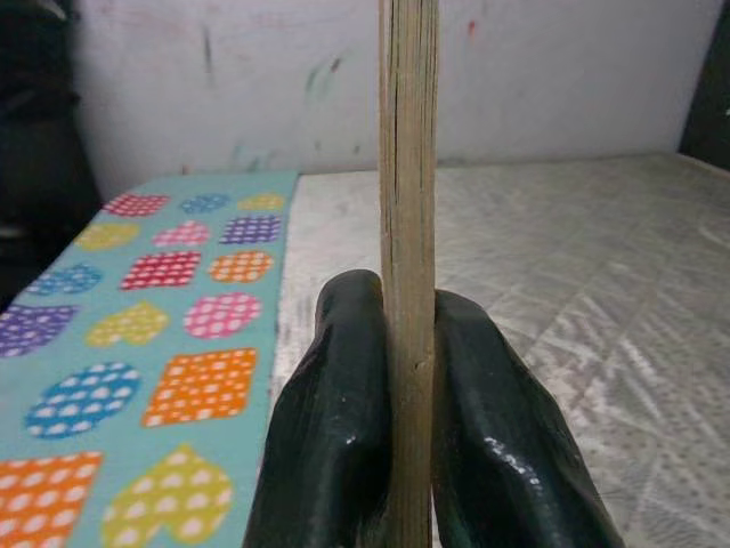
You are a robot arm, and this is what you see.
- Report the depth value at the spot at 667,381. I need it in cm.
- Estimated at 60.2 cm.
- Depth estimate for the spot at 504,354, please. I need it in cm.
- Somewhere near 7.0 cm.
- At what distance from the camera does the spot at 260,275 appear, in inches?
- Approximately 34.4 in.
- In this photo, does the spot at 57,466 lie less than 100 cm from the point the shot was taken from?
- yes
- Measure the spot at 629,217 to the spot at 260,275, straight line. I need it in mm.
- Looks like 829 mm.
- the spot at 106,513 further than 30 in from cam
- no
